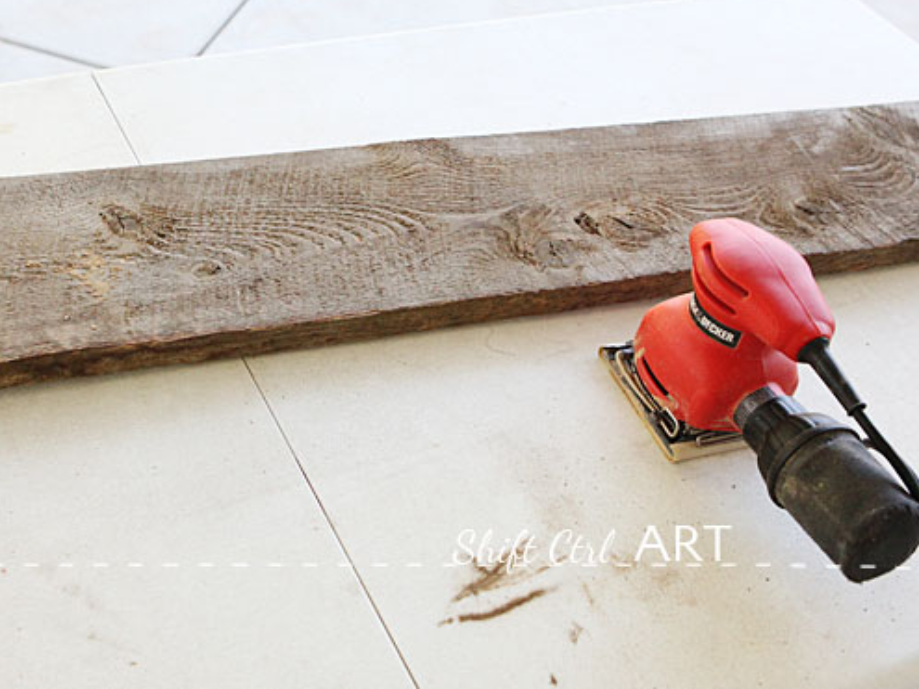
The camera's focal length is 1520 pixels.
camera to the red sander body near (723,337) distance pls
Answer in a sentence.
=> The red sander body near (723,337) lies at roughly 83.1cm from the camera.
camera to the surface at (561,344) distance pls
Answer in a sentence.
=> The surface at (561,344) lies at roughly 93.4cm from the camera.
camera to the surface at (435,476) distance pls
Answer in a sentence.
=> The surface at (435,476) lies at roughly 85.7cm from the camera.
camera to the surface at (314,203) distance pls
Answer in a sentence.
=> The surface at (314,203) lies at roughly 96.1cm from the camera.
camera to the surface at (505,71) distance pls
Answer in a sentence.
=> The surface at (505,71) lies at roughly 115.1cm from the camera.
